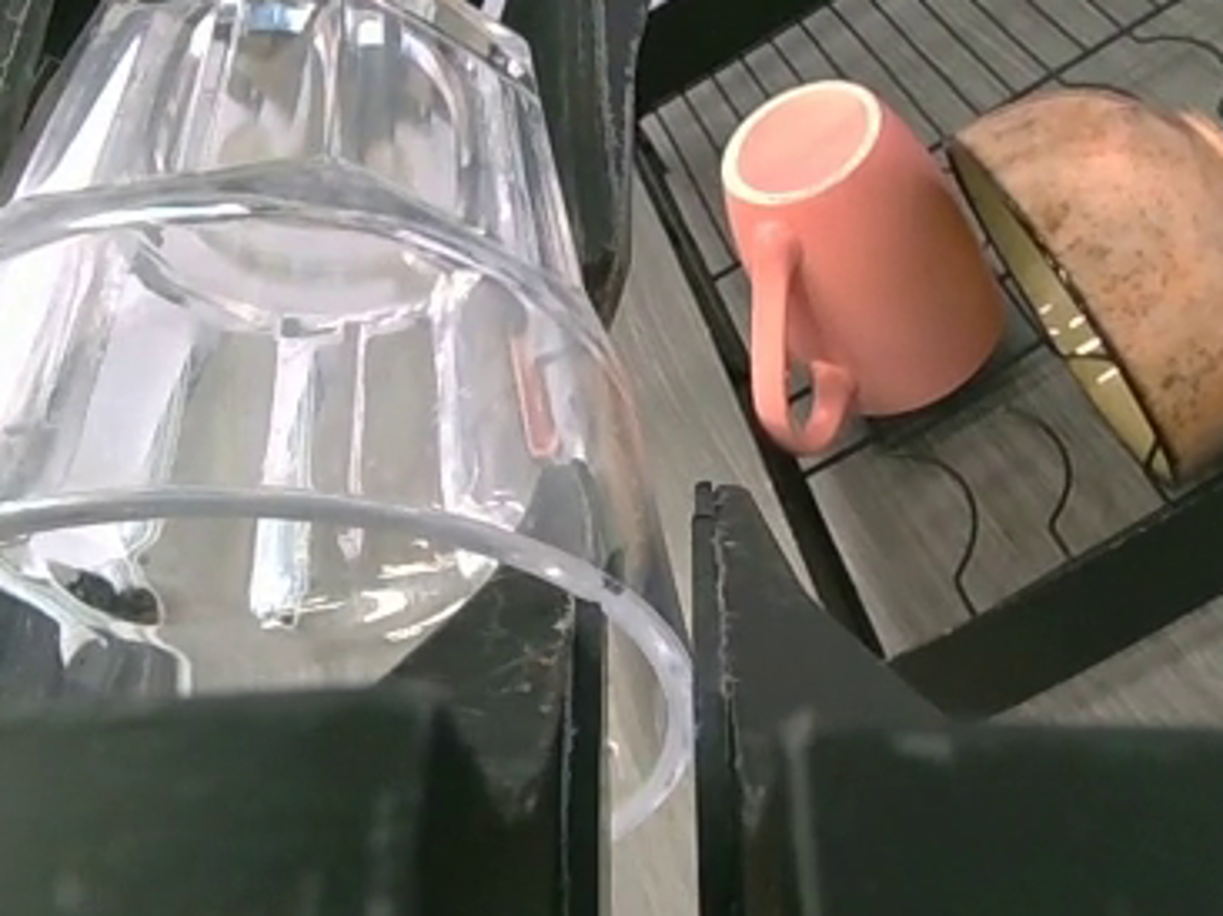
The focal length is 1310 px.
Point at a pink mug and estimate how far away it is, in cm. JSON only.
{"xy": [873, 292], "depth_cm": 44.0}
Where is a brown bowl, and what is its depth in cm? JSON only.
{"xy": [1141, 239], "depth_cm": 34.7}
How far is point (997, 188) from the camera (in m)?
0.36
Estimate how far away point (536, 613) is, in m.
0.10
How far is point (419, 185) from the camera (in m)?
0.13
